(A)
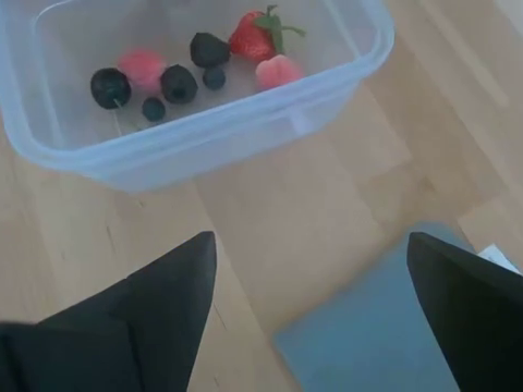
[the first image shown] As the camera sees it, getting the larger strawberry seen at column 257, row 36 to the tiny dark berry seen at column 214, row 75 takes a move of 3 cm to the left, 3 cm down and 1 cm back.
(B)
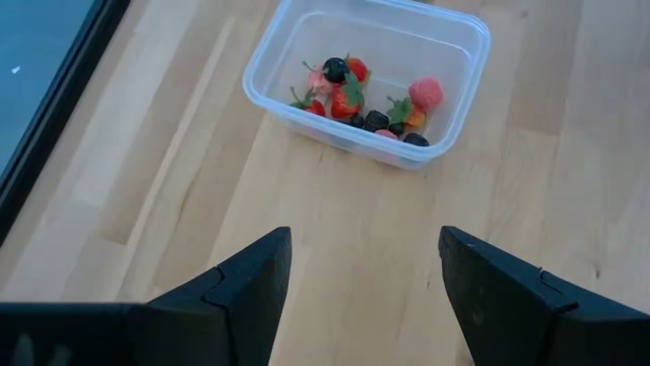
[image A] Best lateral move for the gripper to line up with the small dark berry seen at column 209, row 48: left.
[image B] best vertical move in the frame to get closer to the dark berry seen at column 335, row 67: up
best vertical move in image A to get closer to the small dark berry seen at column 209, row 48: up
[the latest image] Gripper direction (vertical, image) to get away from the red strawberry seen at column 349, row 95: down.
